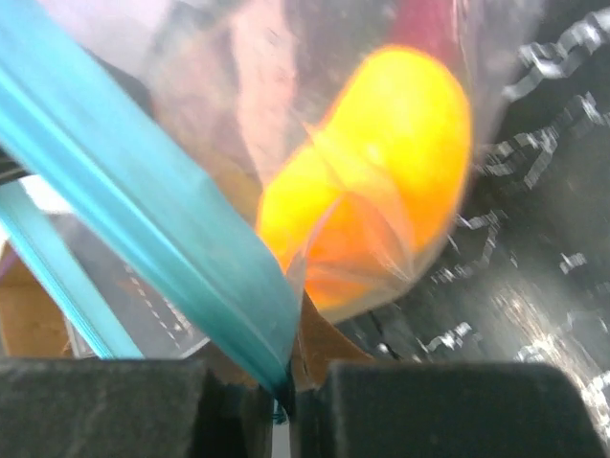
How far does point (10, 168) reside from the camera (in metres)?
0.103

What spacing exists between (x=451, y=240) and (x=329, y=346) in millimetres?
285

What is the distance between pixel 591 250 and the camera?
0.289m

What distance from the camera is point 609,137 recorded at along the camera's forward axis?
285mm

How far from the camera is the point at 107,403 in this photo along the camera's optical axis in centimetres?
3.1

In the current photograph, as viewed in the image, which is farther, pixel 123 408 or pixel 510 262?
pixel 510 262

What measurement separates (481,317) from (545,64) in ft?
0.635

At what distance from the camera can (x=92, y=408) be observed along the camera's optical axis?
0.099 ft

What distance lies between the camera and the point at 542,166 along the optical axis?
30.8 centimetres

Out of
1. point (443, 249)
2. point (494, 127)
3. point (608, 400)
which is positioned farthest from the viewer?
point (443, 249)

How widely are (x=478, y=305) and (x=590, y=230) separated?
0.093 m

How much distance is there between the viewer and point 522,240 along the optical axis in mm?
314

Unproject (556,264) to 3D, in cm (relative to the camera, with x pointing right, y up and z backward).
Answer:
(17.9, -2.6, -30.1)

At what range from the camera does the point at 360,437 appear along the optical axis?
0.030 metres

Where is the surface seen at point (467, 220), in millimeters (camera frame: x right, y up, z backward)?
(130, 7, -338)

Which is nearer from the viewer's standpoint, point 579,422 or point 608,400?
point 579,422

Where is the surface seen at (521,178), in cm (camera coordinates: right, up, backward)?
(16.1, 3.8, -31.6)

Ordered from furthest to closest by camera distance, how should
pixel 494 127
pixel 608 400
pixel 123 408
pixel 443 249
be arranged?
1. pixel 443 249
2. pixel 494 127
3. pixel 608 400
4. pixel 123 408

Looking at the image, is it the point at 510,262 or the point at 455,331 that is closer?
the point at 510,262

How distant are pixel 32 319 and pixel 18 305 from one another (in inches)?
2.24

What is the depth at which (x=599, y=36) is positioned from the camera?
28.9cm

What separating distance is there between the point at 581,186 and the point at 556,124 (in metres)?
0.048

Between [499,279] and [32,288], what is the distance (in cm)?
130.6
